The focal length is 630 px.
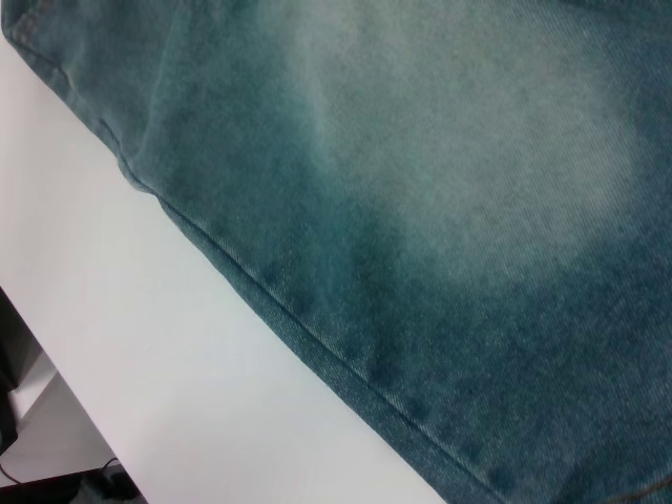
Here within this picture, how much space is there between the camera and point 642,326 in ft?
0.65

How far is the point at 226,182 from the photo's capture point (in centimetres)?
29.3

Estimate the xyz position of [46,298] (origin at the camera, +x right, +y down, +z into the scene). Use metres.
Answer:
(-0.168, 0.026, 0.364)

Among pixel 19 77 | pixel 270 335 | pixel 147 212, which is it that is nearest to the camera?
pixel 270 335

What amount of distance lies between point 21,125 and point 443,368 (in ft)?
1.01

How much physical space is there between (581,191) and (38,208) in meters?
0.30

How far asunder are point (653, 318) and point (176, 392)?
20.8 cm

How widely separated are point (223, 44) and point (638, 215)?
19.9 centimetres

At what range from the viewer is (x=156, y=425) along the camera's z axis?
0.31 m

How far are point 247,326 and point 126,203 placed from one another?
106 millimetres

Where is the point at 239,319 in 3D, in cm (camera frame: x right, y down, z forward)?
(-4.6, 3.0, 28.5)

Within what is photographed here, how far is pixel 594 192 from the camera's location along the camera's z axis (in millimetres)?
208

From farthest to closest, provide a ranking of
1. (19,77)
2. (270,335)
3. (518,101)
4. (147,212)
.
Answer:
(19,77) > (147,212) > (270,335) > (518,101)

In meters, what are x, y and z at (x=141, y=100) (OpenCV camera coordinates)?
(-0.103, -0.079, 0.329)

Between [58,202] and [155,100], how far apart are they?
9.6 cm

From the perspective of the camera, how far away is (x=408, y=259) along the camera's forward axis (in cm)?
24.2

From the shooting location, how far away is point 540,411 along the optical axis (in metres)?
0.21

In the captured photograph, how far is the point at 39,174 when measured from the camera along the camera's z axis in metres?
0.38

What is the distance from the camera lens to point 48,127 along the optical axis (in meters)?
0.38

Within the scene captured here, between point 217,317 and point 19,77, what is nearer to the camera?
point 217,317

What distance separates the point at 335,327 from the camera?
25.4 centimetres

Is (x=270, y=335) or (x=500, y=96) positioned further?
(x=270, y=335)
